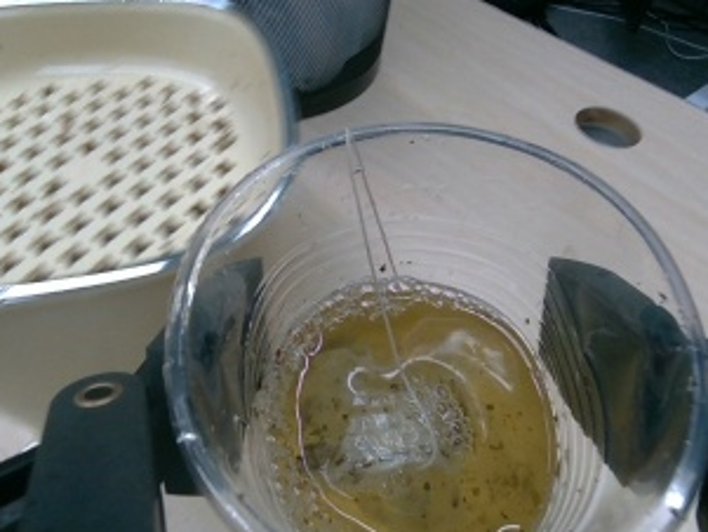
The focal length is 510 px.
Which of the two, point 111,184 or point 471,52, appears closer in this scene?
point 111,184

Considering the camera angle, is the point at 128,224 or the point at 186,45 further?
the point at 186,45

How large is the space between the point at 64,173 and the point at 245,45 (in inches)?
3.13

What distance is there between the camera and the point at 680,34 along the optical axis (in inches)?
68.92

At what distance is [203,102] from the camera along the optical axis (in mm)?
202

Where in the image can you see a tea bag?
(396, 429)

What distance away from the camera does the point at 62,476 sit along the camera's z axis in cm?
5.4

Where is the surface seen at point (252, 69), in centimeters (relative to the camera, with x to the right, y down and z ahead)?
(-3.8, -7.4, 19.0)

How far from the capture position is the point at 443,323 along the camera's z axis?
0.142 meters

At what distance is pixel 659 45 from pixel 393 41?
5.548 ft

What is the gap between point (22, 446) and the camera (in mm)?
217

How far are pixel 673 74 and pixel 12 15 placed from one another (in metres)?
1.873

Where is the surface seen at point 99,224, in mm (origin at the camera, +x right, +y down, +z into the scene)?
(-80, -13, 162)

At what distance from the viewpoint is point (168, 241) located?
6.25 inches

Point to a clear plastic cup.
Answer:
(438, 340)

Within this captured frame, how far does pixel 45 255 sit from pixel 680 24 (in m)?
2.238

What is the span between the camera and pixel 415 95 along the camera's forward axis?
391 mm

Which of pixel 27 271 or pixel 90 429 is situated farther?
pixel 27 271

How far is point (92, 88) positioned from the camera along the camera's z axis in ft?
0.664
